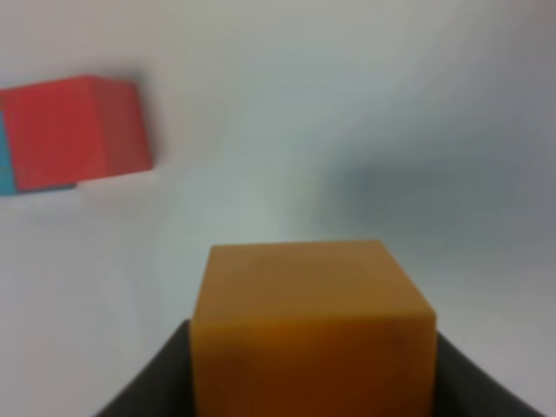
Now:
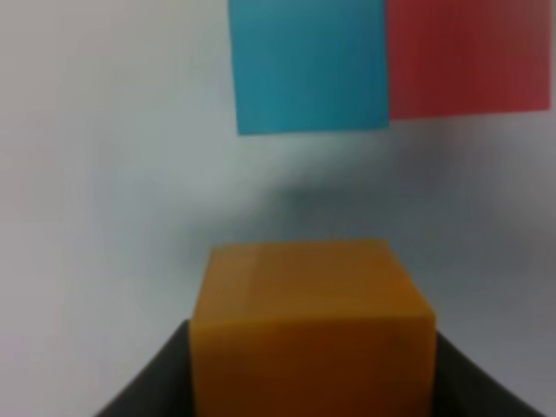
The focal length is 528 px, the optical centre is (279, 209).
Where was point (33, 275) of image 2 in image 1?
out of view
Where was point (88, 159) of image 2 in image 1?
out of view
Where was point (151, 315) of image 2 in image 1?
out of view
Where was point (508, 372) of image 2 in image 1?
on the gripper
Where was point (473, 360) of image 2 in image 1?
on the gripper
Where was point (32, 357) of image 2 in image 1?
out of view
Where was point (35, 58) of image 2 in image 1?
out of view
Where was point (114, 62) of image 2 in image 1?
out of view
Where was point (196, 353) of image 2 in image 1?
on the gripper
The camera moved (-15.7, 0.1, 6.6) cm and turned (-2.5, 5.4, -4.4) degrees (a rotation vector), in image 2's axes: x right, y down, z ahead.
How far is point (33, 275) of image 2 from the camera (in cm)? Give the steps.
In image 1: out of view, so can't triangulate
Depth by eye: about 20.1 cm
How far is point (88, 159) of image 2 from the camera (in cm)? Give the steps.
In image 1: out of view, so can't triangulate
Depth by eye: about 19.3 cm
